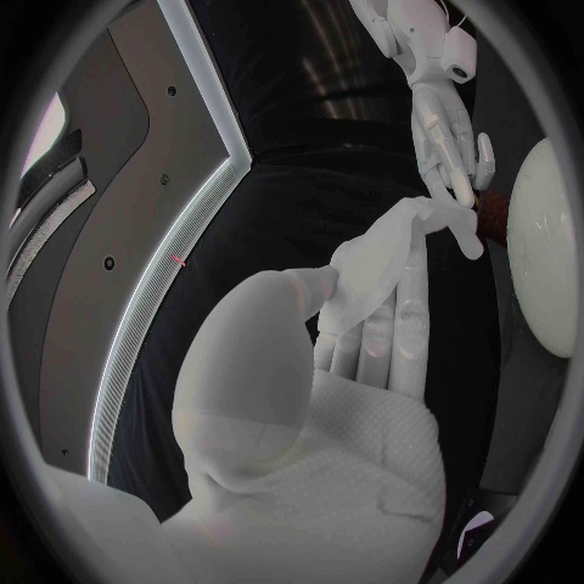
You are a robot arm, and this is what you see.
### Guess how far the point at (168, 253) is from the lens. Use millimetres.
1001 millimetres

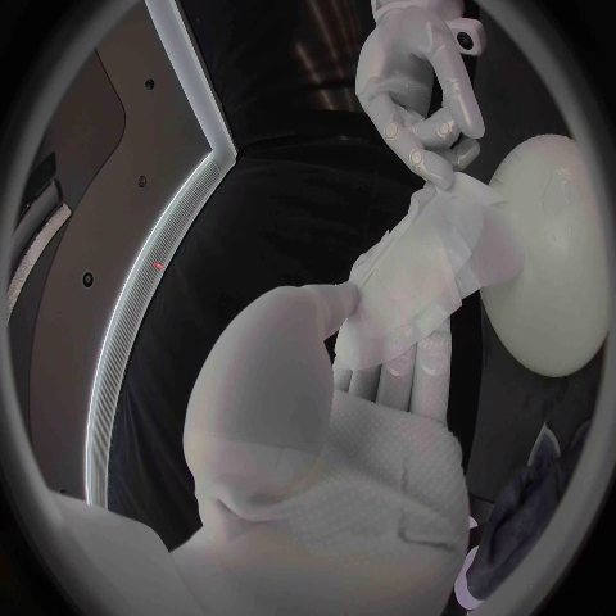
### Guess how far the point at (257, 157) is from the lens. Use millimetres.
1180 millimetres

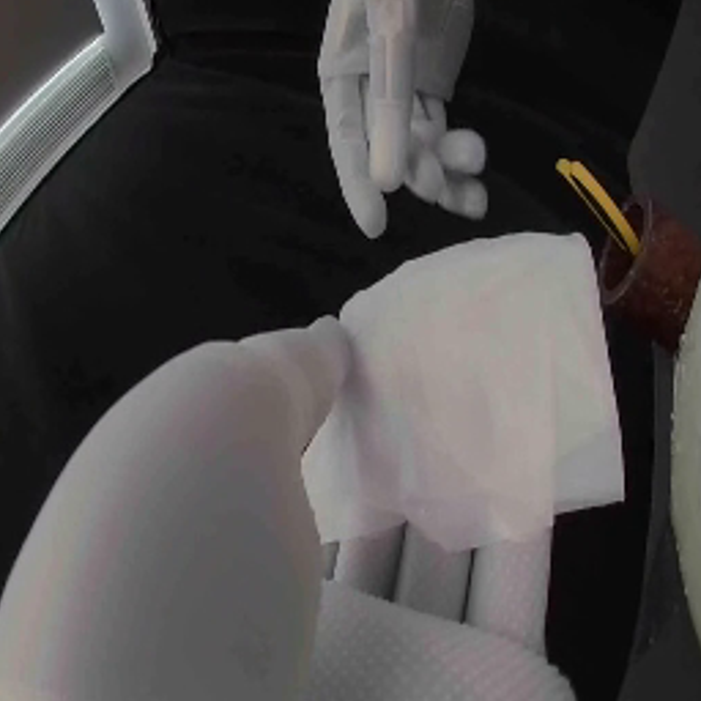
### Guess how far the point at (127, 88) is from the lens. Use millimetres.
1140 millimetres

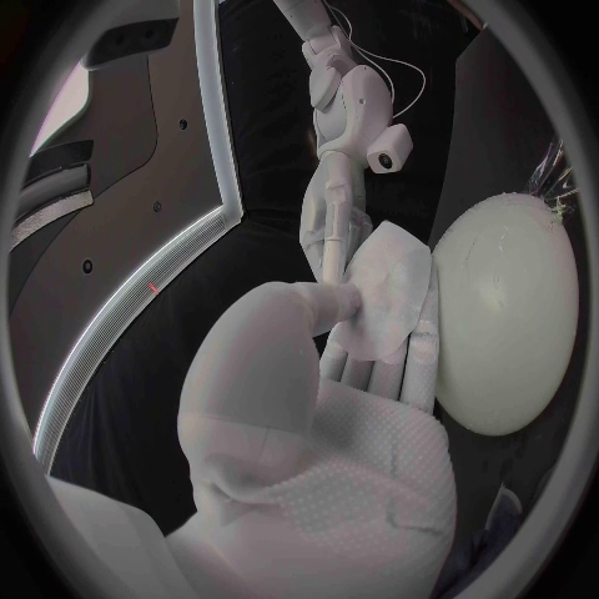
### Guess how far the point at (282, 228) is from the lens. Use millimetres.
1354 millimetres

